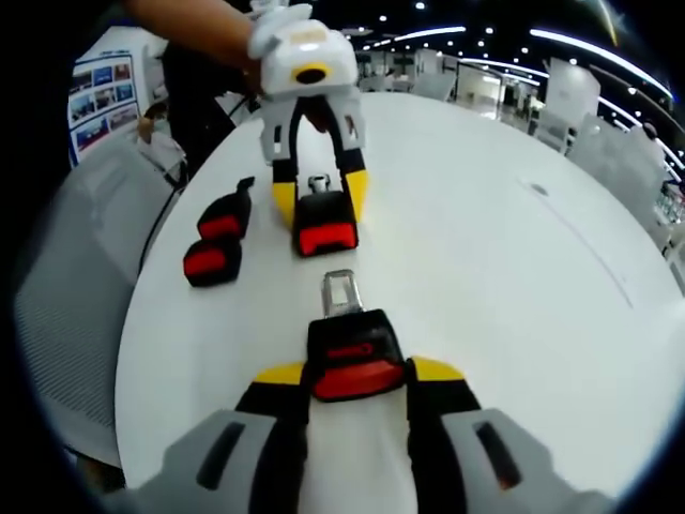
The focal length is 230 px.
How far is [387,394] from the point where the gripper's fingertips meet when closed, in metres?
0.026

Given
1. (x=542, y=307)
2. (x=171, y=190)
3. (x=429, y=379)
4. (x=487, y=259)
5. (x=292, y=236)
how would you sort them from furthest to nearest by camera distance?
(x=171, y=190), (x=292, y=236), (x=487, y=259), (x=542, y=307), (x=429, y=379)

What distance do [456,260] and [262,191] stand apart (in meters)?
0.253

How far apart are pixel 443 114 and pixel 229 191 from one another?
0.812 metres

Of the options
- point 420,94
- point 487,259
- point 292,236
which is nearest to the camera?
point 487,259

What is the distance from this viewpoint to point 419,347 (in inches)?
5.09

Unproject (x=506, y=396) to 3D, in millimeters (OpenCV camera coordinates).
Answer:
(98, 84, 97)

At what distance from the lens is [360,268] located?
0.176 metres

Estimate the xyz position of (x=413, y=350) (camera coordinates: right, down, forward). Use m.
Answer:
(0.039, 0.055, 0.128)

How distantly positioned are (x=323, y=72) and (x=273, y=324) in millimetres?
195

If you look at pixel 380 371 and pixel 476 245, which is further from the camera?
pixel 476 245

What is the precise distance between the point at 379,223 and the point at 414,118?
577 mm

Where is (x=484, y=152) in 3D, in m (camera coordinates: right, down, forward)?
(0.285, -0.233, 0.377)

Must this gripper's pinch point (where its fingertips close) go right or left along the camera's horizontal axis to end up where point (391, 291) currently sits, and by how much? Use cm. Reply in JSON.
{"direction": "right", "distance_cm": 2.5}

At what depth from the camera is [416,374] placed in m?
0.087

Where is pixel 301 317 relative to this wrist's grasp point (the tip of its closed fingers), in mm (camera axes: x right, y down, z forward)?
(-38, -24, 23)

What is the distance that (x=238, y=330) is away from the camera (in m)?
0.142

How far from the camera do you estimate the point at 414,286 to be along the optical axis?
16.2cm

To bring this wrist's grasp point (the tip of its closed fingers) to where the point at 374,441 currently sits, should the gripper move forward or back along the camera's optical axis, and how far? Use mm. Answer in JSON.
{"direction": "back", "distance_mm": 34}

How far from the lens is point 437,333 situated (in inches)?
5.29

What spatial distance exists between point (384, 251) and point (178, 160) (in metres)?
1.756

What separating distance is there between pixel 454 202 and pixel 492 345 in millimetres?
171

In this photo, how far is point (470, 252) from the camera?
18.2cm

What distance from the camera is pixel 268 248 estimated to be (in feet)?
0.651

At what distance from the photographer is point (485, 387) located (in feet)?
0.343

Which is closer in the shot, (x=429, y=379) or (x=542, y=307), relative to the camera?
(x=429, y=379)

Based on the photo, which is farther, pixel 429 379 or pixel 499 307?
pixel 499 307
